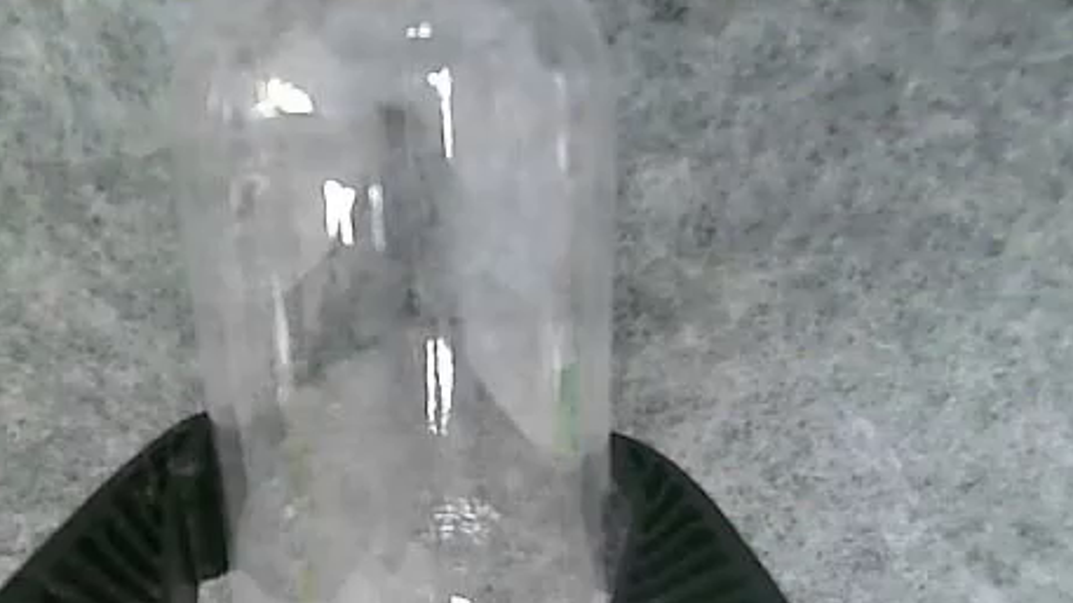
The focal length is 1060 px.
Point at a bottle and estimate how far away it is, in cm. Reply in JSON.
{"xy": [397, 170], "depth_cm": 11.4}
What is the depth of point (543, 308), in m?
0.123
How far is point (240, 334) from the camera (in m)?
0.124
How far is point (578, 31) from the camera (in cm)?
11.7
